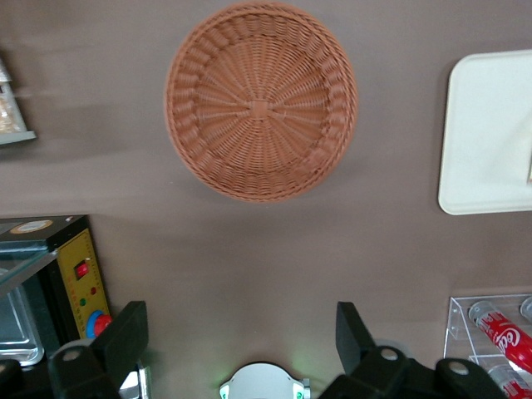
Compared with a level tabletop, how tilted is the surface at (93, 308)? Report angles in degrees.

87°

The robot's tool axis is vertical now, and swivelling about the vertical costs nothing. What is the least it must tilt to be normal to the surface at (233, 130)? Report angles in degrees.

1°

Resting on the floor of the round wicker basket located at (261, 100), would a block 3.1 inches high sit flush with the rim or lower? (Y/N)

N

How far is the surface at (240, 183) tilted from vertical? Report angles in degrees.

33°

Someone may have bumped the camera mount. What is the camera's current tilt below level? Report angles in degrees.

72°

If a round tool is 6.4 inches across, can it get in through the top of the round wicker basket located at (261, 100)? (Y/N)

Y

